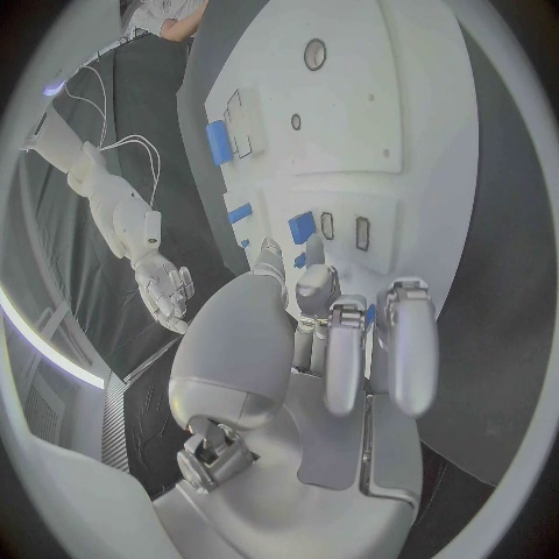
Could you work out the distance between the surface at [193, 230] and the surface at [202, 221] (m)? Reply in plain English.
=> About 0.079 metres, straight-line.
the depth at the surface at [225, 161] (m)? Reply in plain English.
=> Around 0.230 metres.
Which object lies further away from the lens, the small blue peg seen at [298, 260] or the surface at [349, 260]? Reply in plain English. If it isn't there, say missing.
=> The small blue peg seen at [298, 260] is further.
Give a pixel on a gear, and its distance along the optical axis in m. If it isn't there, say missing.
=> missing
